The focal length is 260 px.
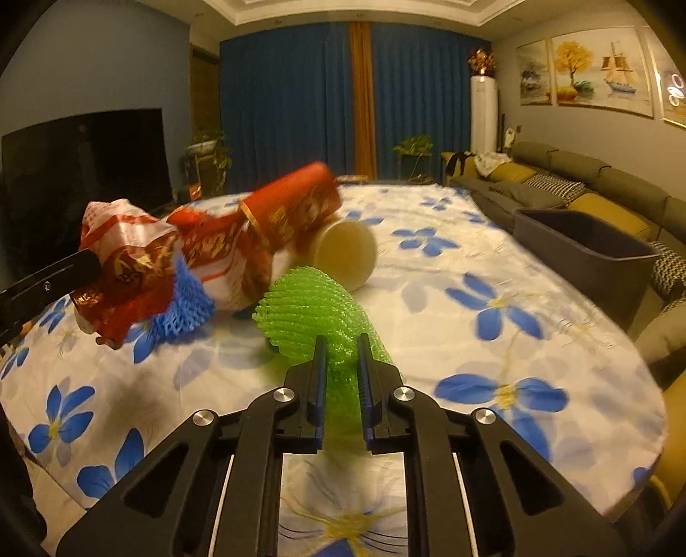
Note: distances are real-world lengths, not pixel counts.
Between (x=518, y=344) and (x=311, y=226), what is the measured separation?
20.5cm

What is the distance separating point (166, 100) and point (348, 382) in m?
2.758

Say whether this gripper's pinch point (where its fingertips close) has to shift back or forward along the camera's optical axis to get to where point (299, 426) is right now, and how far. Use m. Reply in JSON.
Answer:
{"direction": "back", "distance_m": 0.063}

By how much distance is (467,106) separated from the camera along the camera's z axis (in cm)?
263.5

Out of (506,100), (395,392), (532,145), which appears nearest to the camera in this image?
(395,392)

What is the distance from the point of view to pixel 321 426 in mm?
66

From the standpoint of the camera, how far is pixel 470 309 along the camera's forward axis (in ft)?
0.738

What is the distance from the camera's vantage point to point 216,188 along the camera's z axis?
220.4 cm

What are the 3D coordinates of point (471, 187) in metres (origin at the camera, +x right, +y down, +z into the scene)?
(1.126, -0.798, 1.986)

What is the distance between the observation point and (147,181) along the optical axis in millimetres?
1464

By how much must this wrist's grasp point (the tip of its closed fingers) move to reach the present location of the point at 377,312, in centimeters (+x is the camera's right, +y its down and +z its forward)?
(3.1, -0.8, 10.2)

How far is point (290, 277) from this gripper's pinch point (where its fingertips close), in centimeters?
5.9

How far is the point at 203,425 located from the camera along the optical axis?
2.28 inches

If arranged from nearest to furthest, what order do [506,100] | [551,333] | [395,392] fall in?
[395,392] < [551,333] < [506,100]

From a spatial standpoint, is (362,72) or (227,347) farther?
(362,72)

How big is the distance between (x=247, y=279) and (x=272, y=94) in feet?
11.400

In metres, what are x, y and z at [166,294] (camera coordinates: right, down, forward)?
(-0.084, 0.007, 0.107)

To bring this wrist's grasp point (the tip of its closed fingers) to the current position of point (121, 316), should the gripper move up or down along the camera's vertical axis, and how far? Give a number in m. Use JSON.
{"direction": "up", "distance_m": 0.018}

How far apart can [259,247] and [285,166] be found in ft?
10.945

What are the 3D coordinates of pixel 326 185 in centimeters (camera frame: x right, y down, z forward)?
(-1.2, -8.1, 21.7)

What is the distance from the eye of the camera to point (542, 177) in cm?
164.5

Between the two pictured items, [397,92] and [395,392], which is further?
[397,92]

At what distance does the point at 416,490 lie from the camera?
4.3 centimetres

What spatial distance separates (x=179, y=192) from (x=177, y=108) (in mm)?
954

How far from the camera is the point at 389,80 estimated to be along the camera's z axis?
2557 mm

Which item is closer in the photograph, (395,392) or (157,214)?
(395,392)

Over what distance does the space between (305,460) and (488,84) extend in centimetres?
369.7
